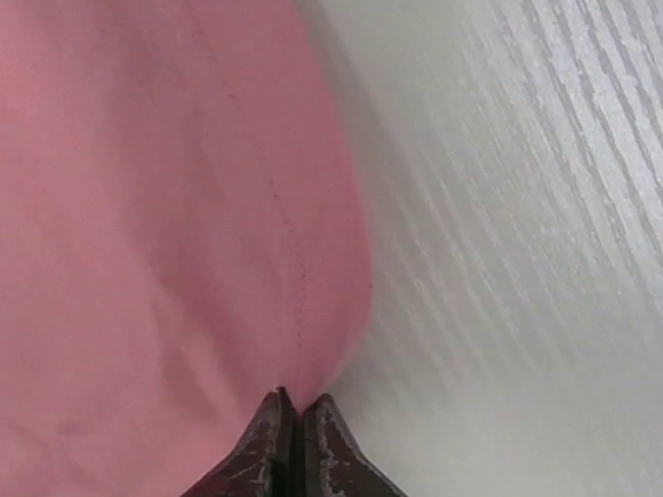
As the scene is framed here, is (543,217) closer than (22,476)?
Yes

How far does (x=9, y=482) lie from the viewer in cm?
16.7

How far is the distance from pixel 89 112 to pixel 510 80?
0.261ft

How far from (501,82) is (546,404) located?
6.7cm

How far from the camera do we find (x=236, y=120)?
0.461ft

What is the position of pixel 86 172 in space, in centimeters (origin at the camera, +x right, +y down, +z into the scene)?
(-4.9, -1.5, 14.5)

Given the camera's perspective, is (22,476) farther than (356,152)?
Yes

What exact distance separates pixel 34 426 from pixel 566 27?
0.139 meters

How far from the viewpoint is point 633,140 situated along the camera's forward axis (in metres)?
0.135

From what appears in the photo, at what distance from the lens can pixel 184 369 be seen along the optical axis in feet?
0.502

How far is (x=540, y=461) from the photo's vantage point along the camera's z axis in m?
0.155

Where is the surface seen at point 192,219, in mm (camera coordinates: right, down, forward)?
(-28, -6, 145)

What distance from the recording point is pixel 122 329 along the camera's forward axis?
0.153 metres

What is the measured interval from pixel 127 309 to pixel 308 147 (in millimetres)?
51

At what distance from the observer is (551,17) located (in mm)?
130

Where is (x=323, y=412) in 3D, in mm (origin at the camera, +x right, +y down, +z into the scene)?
(-2, 29, 125)

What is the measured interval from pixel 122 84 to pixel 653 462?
13.4cm

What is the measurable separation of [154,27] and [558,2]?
7.3 cm

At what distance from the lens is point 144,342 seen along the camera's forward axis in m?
0.153

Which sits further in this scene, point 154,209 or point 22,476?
point 22,476

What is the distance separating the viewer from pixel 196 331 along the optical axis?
0.150 m
